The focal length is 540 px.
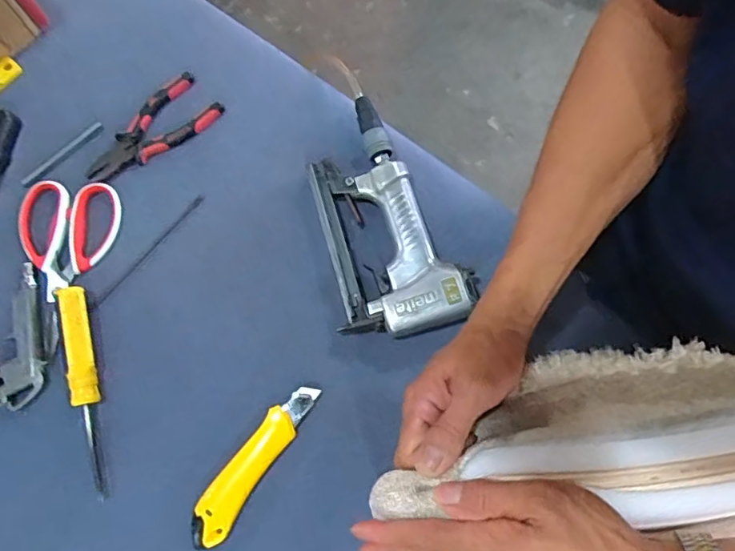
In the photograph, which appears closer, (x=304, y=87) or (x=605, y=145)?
(x=605, y=145)

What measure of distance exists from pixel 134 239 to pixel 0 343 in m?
0.163

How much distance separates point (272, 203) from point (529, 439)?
13.81 inches

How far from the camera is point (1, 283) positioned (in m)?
0.544

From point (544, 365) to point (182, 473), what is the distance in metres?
0.340

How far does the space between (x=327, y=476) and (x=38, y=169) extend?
1.450 ft

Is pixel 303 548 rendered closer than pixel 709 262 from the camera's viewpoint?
No

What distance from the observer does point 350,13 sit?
1.412m

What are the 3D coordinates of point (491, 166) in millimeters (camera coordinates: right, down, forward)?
(311, -273, 1351)

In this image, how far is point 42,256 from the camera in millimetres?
549

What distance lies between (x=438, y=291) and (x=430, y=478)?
20.2cm

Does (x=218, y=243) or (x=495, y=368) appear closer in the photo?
(x=495, y=368)

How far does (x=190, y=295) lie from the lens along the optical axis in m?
0.541

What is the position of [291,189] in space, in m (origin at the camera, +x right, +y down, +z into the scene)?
(-0.080, -0.090, 0.564)

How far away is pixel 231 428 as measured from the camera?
0.501 m

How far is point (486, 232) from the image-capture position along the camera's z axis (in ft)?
1.858

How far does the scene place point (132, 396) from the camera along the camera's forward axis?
0.509 metres

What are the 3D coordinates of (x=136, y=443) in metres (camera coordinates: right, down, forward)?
(-0.215, 0.156, 0.499)

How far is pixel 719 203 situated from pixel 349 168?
1.109 ft

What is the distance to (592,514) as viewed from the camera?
0.929ft

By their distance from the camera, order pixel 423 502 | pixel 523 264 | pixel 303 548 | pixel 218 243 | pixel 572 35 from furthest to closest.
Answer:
pixel 572 35
pixel 218 243
pixel 303 548
pixel 523 264
pixel 423 502

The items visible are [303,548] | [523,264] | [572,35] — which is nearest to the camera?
[523,264]

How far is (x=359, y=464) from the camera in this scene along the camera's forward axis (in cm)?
50.1
